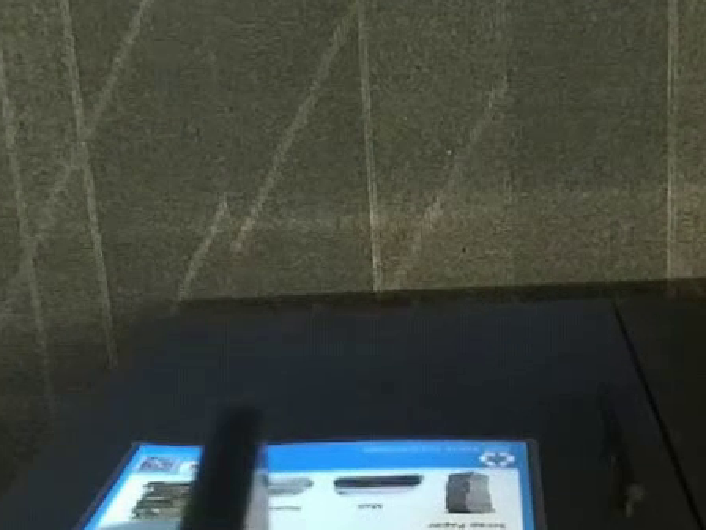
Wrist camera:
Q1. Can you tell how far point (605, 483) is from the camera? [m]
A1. Roughly 0.720 m.

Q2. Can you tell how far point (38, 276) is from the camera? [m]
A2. Roughly 1.223 m.

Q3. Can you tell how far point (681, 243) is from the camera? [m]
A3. Roughly 1.135 m.

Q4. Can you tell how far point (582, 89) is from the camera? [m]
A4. Roughly 1.105 m.

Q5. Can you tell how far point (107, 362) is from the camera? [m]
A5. Roughly 1.240 m.

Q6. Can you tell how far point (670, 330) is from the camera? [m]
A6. Roughly 1.000 m.

